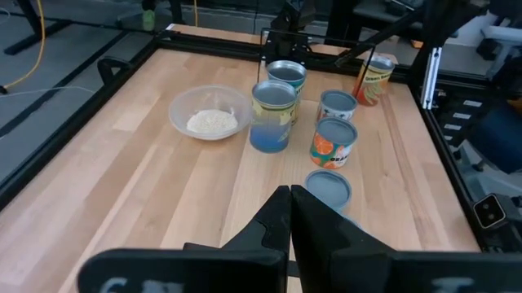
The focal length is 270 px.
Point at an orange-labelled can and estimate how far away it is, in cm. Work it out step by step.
Position in the image: (370, 85)
Edge pixels: (364, 104), (381, 56)
Size in the image = √((381 - 364)² + (104 - 56)²) = 51 px
Physical size ≈ 11.4 cm
Depth = focal length · physical size / size in the image = 270 · 11.4 / 51 = 60.4 cm
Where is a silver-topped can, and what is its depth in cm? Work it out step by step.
Position in the image: (338, 104)
Edge pixels: (318, 106), (356, 104)
Size in the image = √((356 - 318)² + (106 - 104)²) = 38 px
Physical size ≈ 6.7 cm
Depth = focal length · physical size / size in the image = 270 · 6.7 / 38 = 47.6 cm
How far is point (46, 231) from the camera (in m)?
0.364
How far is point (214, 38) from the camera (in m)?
0.792
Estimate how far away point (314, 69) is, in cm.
73.6
